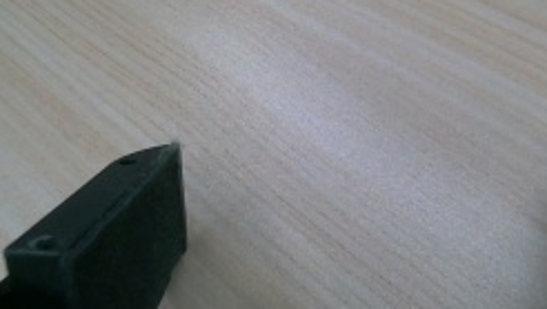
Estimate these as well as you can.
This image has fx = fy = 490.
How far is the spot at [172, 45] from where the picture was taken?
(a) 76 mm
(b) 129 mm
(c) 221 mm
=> b
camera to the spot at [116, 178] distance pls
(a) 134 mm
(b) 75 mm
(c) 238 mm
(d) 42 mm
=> b
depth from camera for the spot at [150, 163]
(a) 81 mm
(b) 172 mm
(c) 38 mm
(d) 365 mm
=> a
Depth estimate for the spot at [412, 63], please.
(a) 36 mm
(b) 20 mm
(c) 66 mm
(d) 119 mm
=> d
